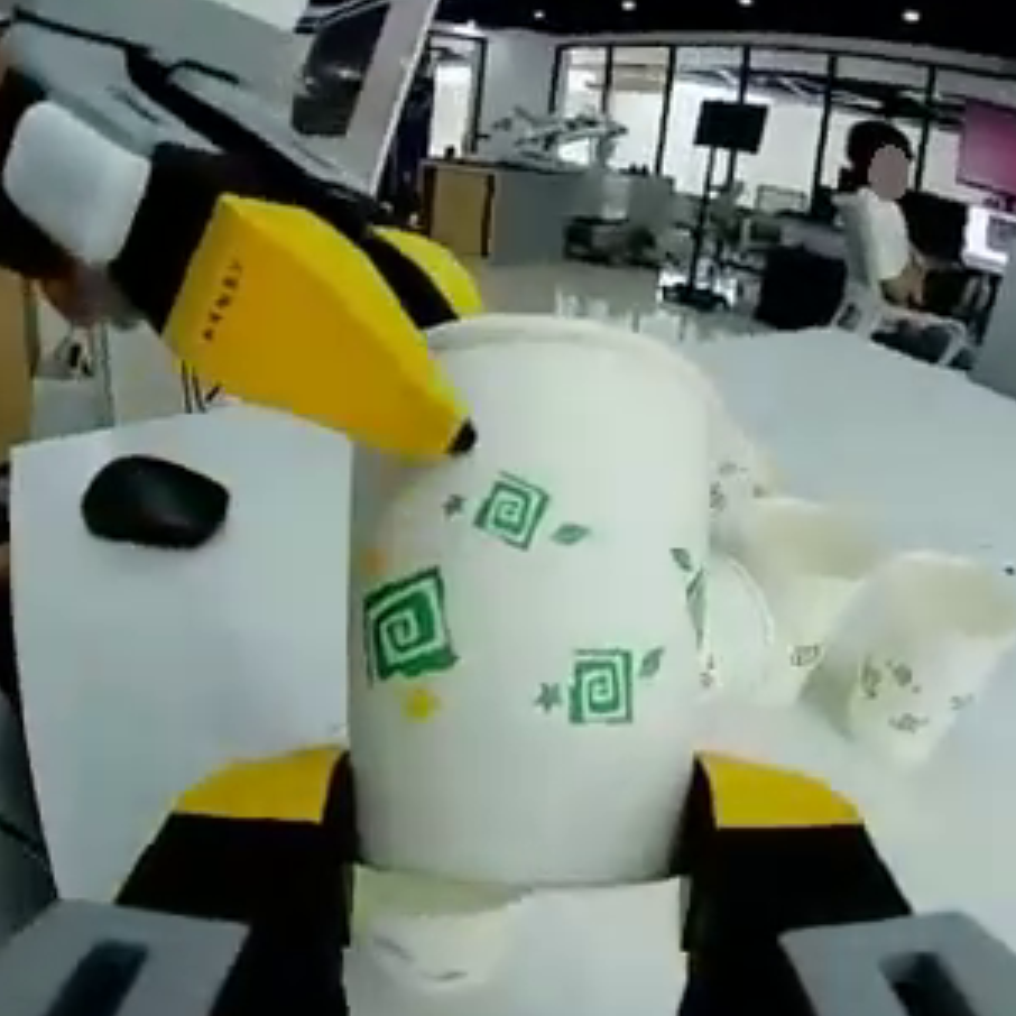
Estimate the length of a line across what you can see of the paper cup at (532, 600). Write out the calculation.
Actual span ≈ 5.2 cm
Endpoints: (353, 594), (696, 607)
Apparent span = √((696 − 353)² + (607 − 594)²) = 343 px
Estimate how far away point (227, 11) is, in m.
0.15
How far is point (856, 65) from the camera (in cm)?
470.4
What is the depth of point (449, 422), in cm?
10.0
